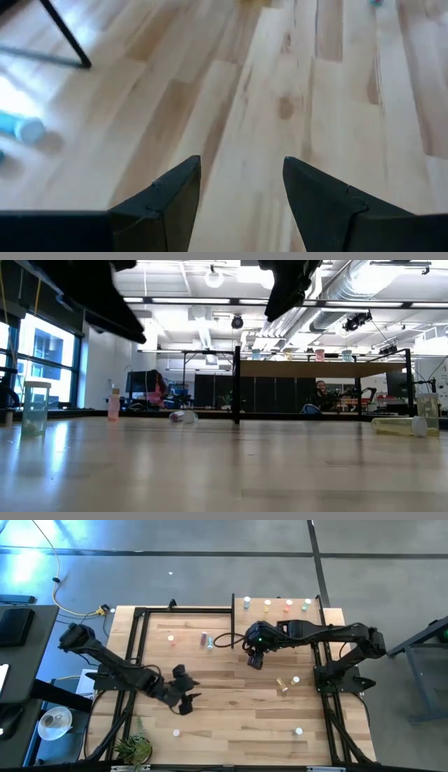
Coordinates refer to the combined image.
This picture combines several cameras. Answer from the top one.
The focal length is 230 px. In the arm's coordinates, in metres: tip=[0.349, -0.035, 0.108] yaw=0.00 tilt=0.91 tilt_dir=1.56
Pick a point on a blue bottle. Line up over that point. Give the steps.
Blue bottle: pixel (19, 129)
Where the gripper would land: (236, 216)
Offset right in the image ≈ -0.218 m
Offset up in the image ≈ 0.078 m
Image right, in the arm's axes = (cos(yaw), sin(yaw)) = (cos(0.00), sin(0.00)) = (1.000, 0.000)
Image up, in the arm's axes = (-sin(yaw), cos(yaw)) = (0.000, 1.000)
Move = offset right × image right + offset up × image up = -0.218 × (1.000, 0.000) + 0.078 × (0.000, 1.000) = (-0.218, 0.078) m
Goal = tip + move = (0.349, -0.035) + (-0.218, 0.078) = (0.131, 0.043) m
Length of the move = √((-0.218)² + 0.078²) = 0.232 m
Already lined up (within 0.02 m)? 0.232 ≥ 0.02, so no
